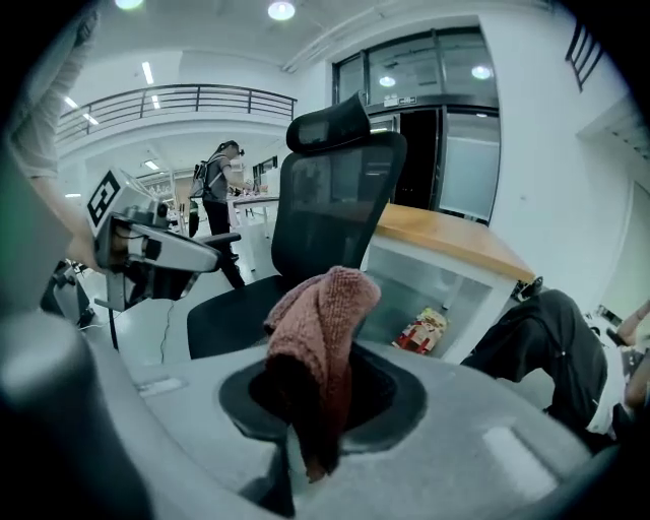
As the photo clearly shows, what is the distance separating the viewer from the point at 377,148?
32.5 cm

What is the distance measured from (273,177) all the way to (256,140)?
120.7cm

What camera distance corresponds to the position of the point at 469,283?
4.708 ft

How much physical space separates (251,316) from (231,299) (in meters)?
0.142

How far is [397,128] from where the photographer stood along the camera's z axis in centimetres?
216.4

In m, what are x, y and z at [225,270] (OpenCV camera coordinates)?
(-0.421, 0.028, 0.578)

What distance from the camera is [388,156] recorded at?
1.024 ft

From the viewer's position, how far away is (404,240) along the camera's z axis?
0.363 m

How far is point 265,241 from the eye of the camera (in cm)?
256.6

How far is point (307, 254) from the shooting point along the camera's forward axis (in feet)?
1.738

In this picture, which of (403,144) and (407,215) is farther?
(407,215)

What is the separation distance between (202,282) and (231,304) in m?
1.318

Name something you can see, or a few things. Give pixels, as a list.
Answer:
- reddish cloth (323, 323)

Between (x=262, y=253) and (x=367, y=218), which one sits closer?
(x=367, y=218)

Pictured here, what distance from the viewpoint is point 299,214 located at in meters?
0.540

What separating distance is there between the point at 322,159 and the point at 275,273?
1349mm

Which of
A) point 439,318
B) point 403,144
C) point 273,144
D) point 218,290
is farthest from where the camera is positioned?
point 273,144

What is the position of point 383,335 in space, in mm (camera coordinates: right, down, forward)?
(374, 473, 930)
